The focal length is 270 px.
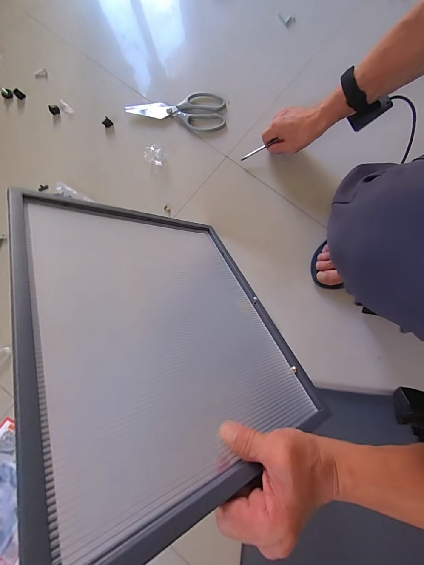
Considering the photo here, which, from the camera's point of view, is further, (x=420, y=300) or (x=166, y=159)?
(x=166, y=159)

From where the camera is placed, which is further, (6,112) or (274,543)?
(6,112)

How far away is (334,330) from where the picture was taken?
511 millimetres

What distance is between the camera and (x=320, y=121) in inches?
16.49

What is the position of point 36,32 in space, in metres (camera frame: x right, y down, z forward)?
(-0.398, -0.580, 0.596)

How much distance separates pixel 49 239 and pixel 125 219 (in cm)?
10.6

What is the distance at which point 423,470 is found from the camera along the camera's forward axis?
24.5cm

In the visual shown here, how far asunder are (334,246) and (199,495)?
217mm

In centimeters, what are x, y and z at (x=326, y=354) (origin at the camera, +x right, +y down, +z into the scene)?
(21.6, 12.6, 51.2)

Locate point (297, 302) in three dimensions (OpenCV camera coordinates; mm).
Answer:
(172, 33, 530)

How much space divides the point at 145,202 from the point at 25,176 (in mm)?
256

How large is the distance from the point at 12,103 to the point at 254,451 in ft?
2.591

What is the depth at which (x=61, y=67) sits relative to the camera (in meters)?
0.582

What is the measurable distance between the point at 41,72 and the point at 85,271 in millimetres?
553

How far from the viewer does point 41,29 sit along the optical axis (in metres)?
0.596

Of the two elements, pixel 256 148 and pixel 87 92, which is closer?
pixel 256 148

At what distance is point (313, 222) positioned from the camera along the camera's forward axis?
52.0 cm

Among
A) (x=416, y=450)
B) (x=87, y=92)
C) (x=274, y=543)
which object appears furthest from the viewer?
(x=87, y=92)

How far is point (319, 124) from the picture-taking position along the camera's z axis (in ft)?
1.386

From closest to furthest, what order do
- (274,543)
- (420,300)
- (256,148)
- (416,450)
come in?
(420,300)
(274,543)
(416,450)
(256,148)

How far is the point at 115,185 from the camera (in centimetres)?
55.9

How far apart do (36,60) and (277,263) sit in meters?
0.699

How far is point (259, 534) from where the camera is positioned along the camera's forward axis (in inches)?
9.14
